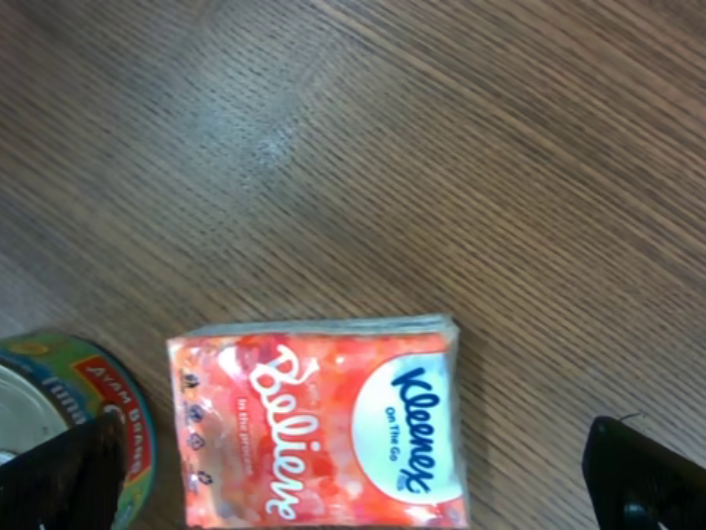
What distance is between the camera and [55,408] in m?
0.120

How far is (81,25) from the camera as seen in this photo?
147mm

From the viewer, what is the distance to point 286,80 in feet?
0.459

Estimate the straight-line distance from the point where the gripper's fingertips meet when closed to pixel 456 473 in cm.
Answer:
3.2

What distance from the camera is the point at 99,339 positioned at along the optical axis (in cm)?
15.2

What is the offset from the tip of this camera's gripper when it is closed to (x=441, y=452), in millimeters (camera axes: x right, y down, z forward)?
(20, 9, 15)

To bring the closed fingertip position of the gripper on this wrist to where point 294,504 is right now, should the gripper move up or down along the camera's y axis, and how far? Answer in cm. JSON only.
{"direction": "down", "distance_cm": 2.3}

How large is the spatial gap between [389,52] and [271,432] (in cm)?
10.7

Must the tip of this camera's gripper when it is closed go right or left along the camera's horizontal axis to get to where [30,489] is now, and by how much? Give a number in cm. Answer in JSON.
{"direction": "left", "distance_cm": 4.7}

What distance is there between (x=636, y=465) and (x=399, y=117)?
0.101m

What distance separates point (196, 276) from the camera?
0.482 feet

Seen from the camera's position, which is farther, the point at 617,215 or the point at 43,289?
the point at 43,289

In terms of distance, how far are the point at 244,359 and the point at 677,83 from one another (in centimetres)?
13.5

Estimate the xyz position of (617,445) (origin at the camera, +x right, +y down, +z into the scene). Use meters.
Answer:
(0.047, 0.032, 0.084)

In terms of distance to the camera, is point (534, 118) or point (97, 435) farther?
point (534, 118)

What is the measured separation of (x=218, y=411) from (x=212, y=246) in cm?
5.1

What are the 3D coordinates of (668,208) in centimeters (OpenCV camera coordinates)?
(8.6, -1.5, 12.9)

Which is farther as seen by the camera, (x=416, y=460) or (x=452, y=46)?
(x=452, y=46)

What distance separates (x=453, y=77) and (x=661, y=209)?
68 millimetres

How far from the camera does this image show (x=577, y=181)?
0.131 metres

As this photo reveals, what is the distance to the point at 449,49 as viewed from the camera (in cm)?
13.3

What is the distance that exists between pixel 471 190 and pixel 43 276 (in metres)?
0.137

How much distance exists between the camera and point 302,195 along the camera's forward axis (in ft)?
0.463

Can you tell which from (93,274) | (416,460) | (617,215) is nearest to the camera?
(416,460)

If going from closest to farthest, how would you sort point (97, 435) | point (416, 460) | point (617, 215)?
point (97, 435), point (416, 460), point (617, 215)

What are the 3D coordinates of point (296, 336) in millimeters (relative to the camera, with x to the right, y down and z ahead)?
(-14, 17, 116)

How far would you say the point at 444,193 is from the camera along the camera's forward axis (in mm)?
136
